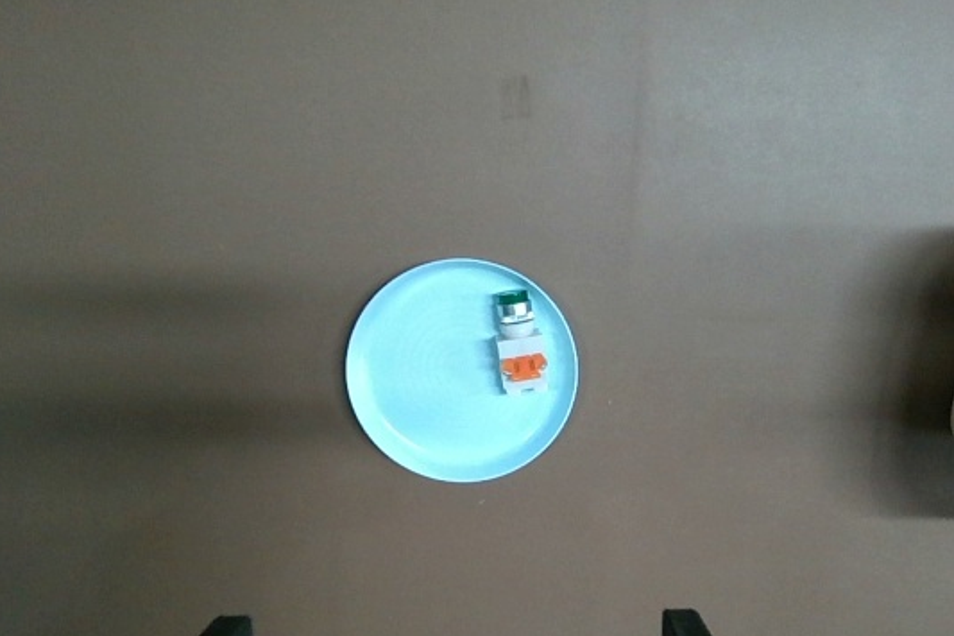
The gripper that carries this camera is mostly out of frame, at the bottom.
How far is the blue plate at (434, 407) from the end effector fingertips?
About 41.0 cm
